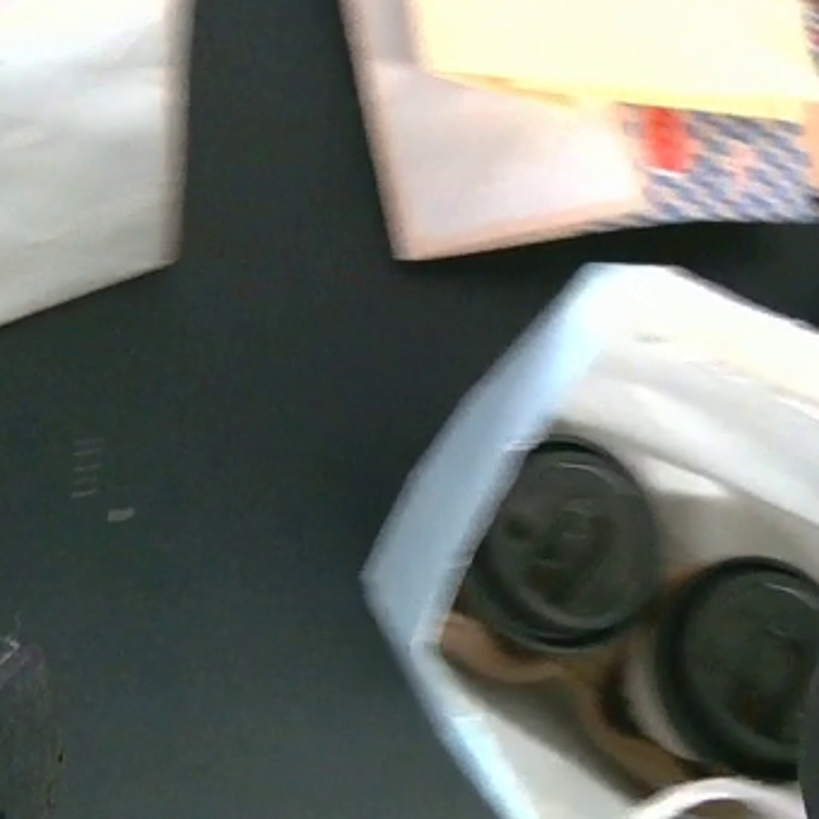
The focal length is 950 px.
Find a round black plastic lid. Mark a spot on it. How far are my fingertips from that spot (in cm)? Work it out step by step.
Where the fingertips would meet: pixel (433, 709), depth ≈ 9.6 cm
Round black plastic lid: pixel (564, 569), depth ≈ 36.9 cm
Ahead = object depth − fingertip depth = 36.9 − 9.6 = 27.3 cm
Right of the fingertips ≈ 5.3 cm
Down from the fingertips ≈ 4.0 cm
Straight-line distance = √(ahead² + right² + down²) = √(27.3² + 5.3² + 4.0²) = 28.1 cm
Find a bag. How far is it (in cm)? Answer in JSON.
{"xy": [774, 437], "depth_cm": 34.5}
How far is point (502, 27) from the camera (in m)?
0.533
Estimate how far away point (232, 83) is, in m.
0.573
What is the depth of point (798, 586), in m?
0.375
